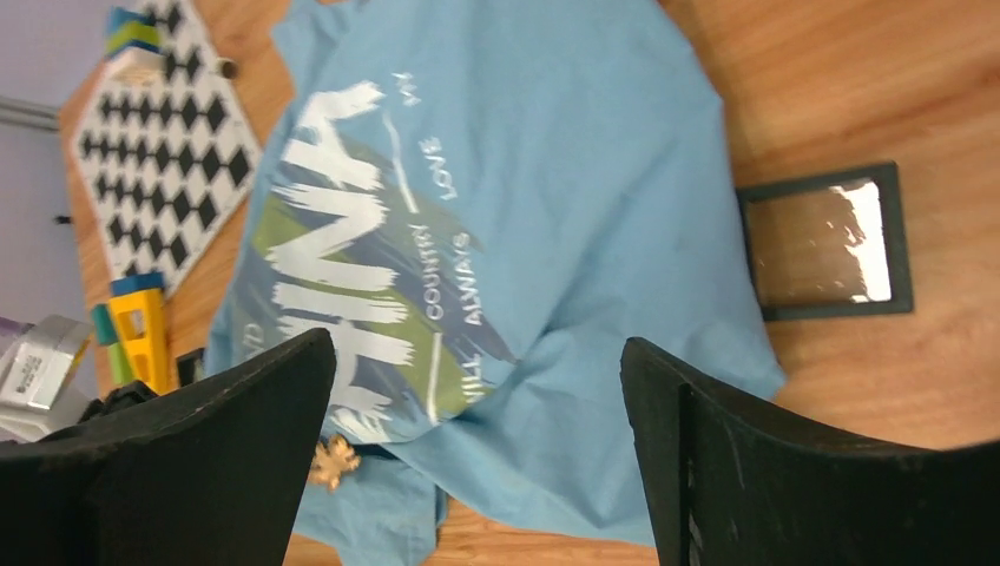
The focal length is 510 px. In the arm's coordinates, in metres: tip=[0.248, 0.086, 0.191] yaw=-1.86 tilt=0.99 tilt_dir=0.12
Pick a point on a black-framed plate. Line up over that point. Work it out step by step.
Black-framed plate: at (826, 243)
Going straight down, the gripper lands at: (630, 310)
Gap right in the picture ≈ 0.092 m
Gap up in the picture ≈ 0.034 m
Picture right, in the arm's axes = (cos(yaw), sin(yaw)) = (cos(-1.86), sin(-1.86)) = (-0.285, -0.958)
Picture up, in the arm's axes = (-sin(yaw), cos(yaw)) = (0.958, -0.285)
Move = gap right × picture right + gap up × picture up = 0.092 × (-0.285, -0.958) + 0.034 × (0.958, -0.285) = (0.006, -0.098) m
Goal = tip + move = (0.248, 0.086) + (0.006, -0.098) = (0.254, -0.012) m
Distance to move = √(0.006² + (-0.098)²) = 0.098 m
Already lined up (within 0.02 m)? 0.098 ≥ 0.02, so no
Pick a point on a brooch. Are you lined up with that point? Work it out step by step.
Brooch: at (334, 459)
Going straight down, the gripper lands at: (630, 310)
Gap right in the picture ≈ -0.202 m
Gap up in the picture ≈ -0.109 m
Picture right, in the arm's axes = (cos(yaw), sin(yaw)) = (cos(-1.86), sin(-1.86)) = (-0.285, -0.958)
Picture up, in the arm's axes = (-sin(yaw), cos(yaw)) = (0.958, -0.285)
Move = gap right × picture right + gap up × picture up = -0.202 × (-0.285, -0.958) + (-0.109) × (0.958, -0.285) = (-0.047, 0.225) m
Goal = tip + move = (0.248, 0.086) + (-0.047, 0.225) = (0.201, 0.311) m
Distance to move = √((-0.047)² + 0.225²) = 0.230 m
Lined up (within 0.02 m)? 0.230 ≥ 0.02, so no
